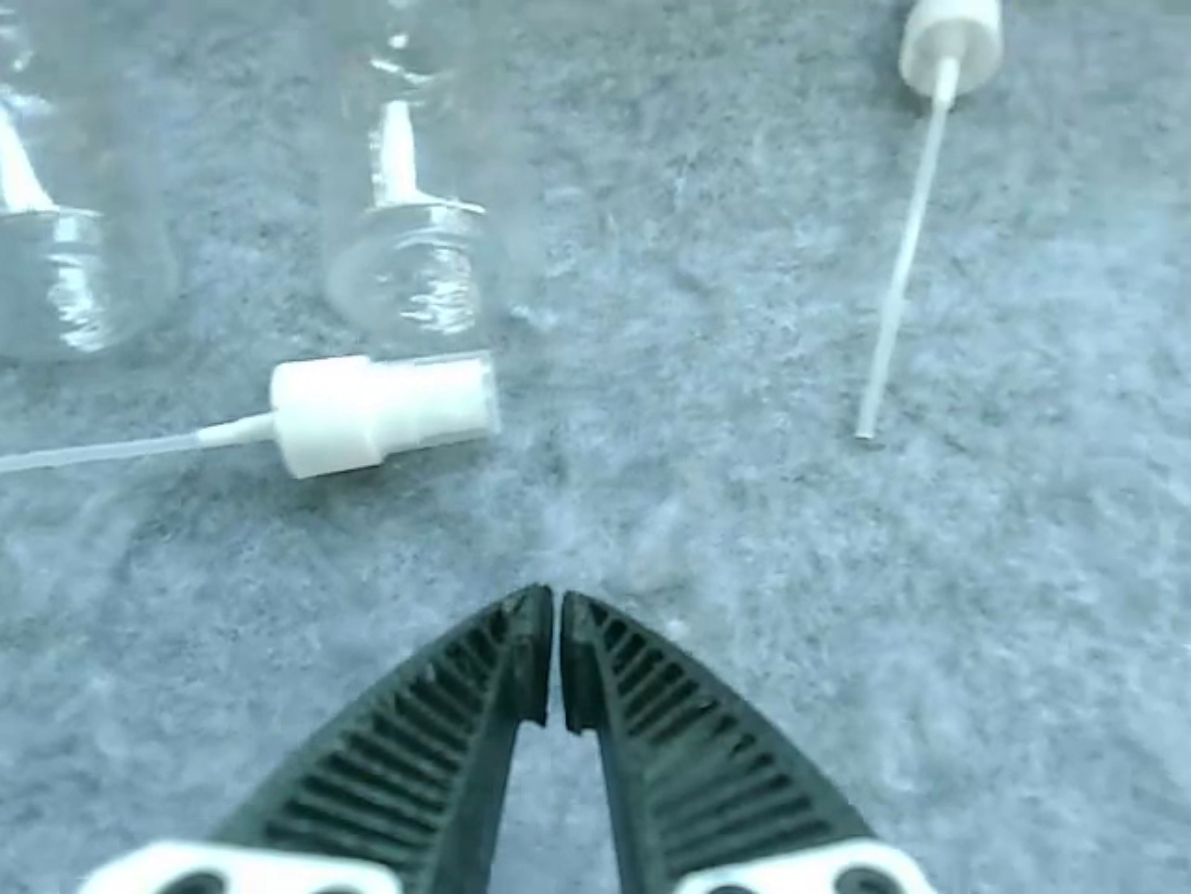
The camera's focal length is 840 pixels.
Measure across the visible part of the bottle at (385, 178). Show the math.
Real size ≈ 3.7 cm
Edges: (323, 181), (475, 174)
Apparent size = sqrt((475 - 323)^2 + (181 - 174)^2) = 152 px
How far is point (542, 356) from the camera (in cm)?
18.2
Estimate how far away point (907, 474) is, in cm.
17.1
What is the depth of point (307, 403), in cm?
15.6
